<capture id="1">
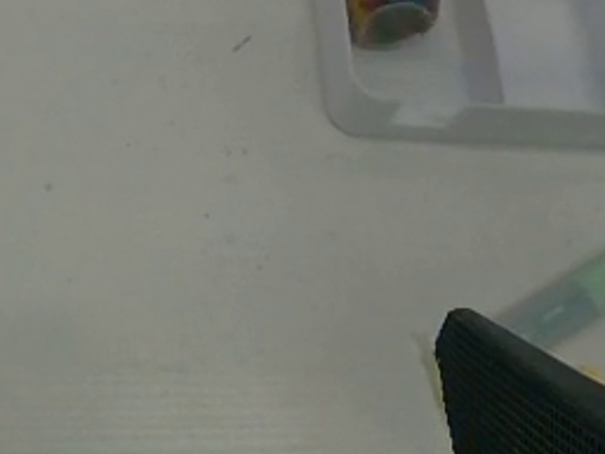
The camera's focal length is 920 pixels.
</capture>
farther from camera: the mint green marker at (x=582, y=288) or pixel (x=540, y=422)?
The mint green marker at (x=582, y=288) is more distant.
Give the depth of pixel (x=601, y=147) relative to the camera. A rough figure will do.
Close to 0.49 metres.
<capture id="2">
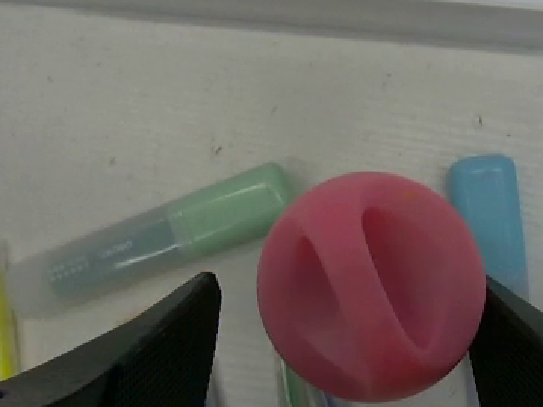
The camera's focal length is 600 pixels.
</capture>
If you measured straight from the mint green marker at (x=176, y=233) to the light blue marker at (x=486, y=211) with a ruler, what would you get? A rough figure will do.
~0.11 metres
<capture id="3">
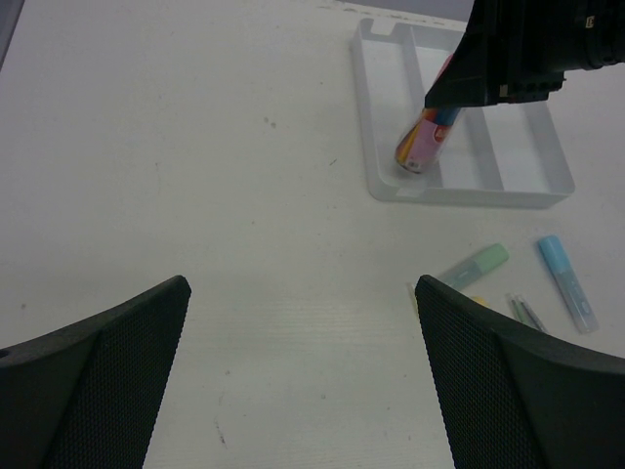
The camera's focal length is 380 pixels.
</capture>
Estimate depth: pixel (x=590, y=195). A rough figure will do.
Close to 0.52 metres.
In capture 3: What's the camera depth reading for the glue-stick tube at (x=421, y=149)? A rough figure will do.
Its depth is about 0.41 metres.
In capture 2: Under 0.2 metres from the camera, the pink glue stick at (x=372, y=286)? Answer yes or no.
Yes.
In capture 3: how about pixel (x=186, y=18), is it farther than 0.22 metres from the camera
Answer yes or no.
Yes.
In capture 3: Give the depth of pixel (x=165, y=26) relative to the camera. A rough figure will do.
Looks like 0.48 metres.
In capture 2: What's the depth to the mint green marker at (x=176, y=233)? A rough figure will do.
Around 0.23 metres.
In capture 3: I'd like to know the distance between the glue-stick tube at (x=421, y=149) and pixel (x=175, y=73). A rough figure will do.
I get 0.31 metres.
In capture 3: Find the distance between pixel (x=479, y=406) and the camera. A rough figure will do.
0.09 metres from the camera.
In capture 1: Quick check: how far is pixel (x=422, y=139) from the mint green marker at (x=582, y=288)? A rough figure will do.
That's roughly 0.10 metres.
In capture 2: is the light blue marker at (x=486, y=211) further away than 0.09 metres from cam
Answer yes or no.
Yes.
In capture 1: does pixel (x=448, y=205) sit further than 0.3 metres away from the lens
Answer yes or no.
Yes.
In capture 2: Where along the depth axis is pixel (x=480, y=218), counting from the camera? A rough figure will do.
0.20 metres, roughly.
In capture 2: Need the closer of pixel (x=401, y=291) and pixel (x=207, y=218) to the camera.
Pixel (x=401, y=291) sits closer.
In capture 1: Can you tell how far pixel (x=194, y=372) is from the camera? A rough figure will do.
0.39 metres from the camera.
